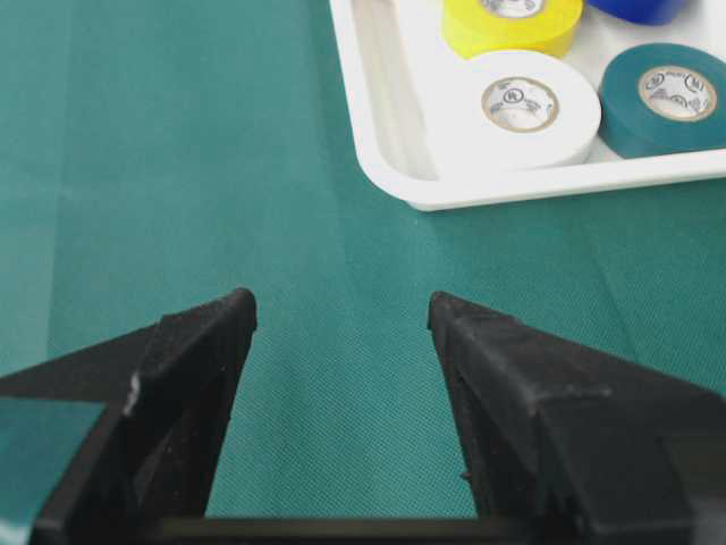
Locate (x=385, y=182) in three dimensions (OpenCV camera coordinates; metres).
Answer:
(0.011, -0.042, 0.309)

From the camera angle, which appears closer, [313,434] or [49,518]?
[49,518]

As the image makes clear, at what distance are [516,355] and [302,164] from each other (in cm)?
26.7

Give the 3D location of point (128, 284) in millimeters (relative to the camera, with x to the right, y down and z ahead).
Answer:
(-101, 0, 325)

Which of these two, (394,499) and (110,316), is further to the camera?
(110,316)

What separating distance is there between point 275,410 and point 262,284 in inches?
2.36

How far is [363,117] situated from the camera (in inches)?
12.73

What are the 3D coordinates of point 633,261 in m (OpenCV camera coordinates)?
(0.121, -0.010, 0.325)

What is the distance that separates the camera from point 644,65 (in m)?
0.37

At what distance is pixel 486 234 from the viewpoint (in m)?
0.34

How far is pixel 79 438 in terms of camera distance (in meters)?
0.08

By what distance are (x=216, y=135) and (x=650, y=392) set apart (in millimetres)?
313

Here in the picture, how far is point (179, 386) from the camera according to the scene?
10.5 centimetres

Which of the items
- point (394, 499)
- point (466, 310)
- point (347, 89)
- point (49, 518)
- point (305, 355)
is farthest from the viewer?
point (347, 89)

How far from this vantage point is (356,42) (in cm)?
34.7

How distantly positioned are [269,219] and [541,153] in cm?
12.9

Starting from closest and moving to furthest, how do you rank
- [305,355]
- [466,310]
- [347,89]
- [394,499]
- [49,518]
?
[49,518]
[466,310]
[394,499]
[305,355]
[347,89]

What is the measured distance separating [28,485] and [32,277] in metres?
0.28

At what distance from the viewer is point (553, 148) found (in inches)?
13.34

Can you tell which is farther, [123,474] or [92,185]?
[92,185]

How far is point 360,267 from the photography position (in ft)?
1.07

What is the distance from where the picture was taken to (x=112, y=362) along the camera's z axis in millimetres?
101

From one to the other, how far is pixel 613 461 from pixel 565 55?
35.8 centimetres
